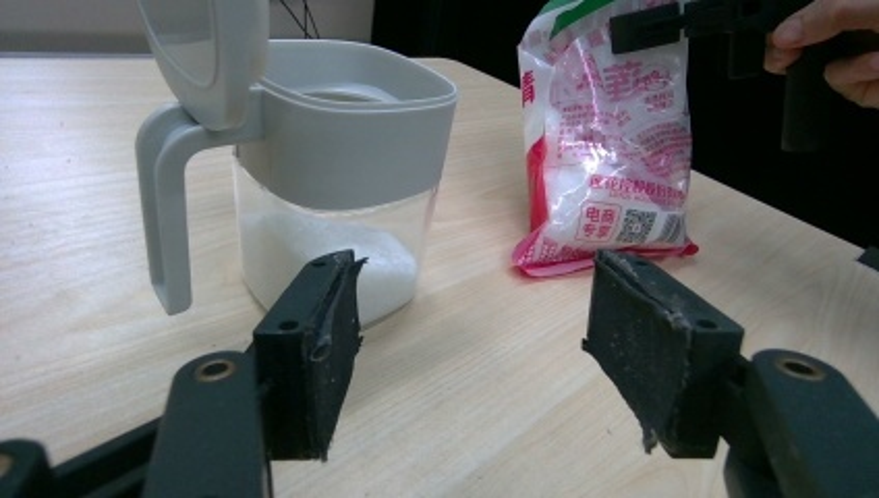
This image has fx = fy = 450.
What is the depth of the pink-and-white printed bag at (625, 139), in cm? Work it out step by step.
Physical size ≈ 10.6 cm
Endpoints: (527, 139), (691, 139)
Size in the image = 691 - 527 = 164 px
Distance = focal length · physical size / size in the image = 450 · 10.6 / 164 = 29.1 cm
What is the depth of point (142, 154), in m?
0.140
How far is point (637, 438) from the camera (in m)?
0.184
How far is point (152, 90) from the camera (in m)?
0.378
